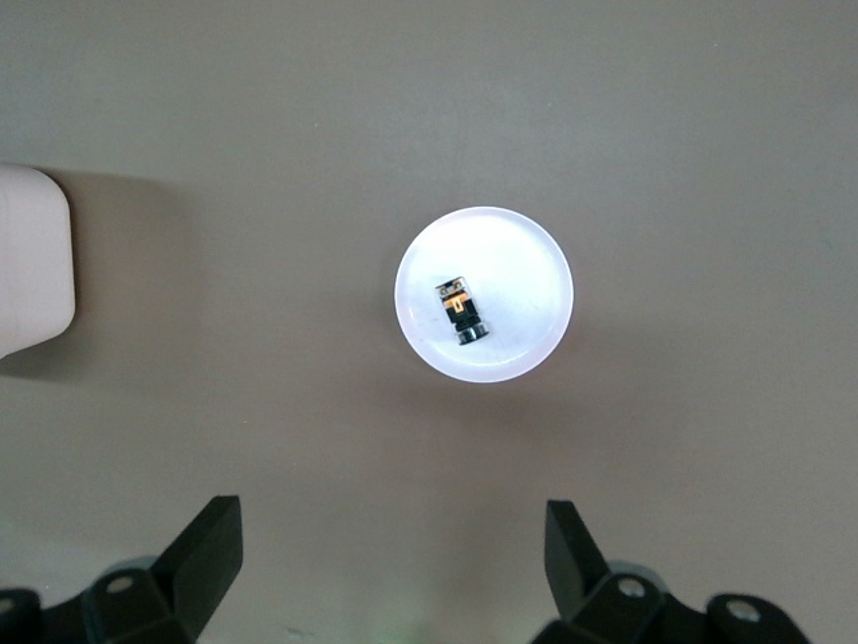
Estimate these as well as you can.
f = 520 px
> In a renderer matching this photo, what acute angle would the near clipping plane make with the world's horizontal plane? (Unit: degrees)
12°
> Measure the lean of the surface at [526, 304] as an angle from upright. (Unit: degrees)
88°
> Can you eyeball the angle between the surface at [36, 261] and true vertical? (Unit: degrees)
12°
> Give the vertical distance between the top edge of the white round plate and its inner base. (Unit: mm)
13 millimeters
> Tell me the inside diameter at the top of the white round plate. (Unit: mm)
172 millimeters
